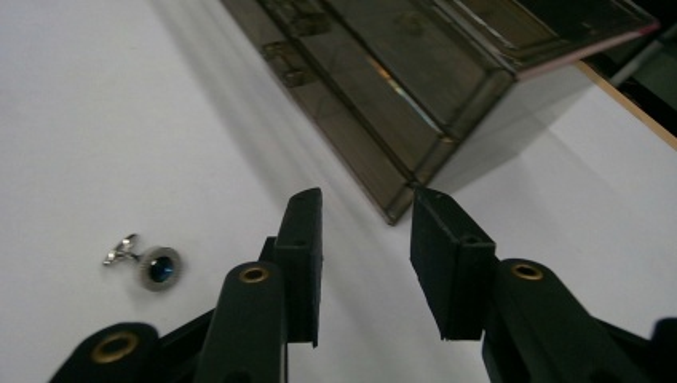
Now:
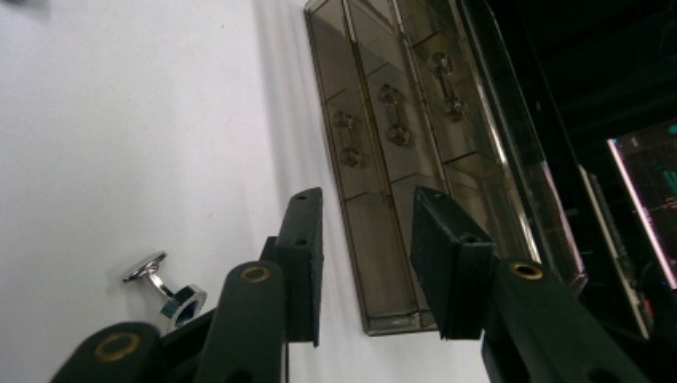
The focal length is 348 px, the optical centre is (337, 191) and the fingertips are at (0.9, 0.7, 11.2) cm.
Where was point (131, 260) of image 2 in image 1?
[107, 244]
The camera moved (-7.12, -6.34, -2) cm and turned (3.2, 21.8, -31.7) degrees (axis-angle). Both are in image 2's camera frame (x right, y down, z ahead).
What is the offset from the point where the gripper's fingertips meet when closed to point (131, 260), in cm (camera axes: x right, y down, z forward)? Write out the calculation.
Match in image 1: (107, 244)
Lens distortion: small
With the camera's turn undone = (107, 244) rotated by (-3.2, -21.8, 31.7) degrees = (-153, 56)
Parallax in x = -153 - 131 = -284 px
Pixels from centre = -153 - 337 = -490 px
Depth = (focal length × move right - pixels from centre × move ahead) / parallax = (348 × (-7.12) - (-490) × (-2)) / (-284) = (-2477.76 - 980) / (-284) = -3457.76 / (-284) = 12.2 cm
Right of the camera = (x - centre x) × depth / focal length = (131 - 337) × 12.2 / 348 = -7.2 cm
Down from the camera = (y - centre y) × depth / focal length = (260 - 191) × 12.2 / 348 = 2.4 cm
Offset = (right, down, depth) - fingertips = (-7.2, 2.4, 12.2) - (0.9, 0.7, 11.2) = (-8.1, 1.7, 1.0) cm
Between the fingers? no
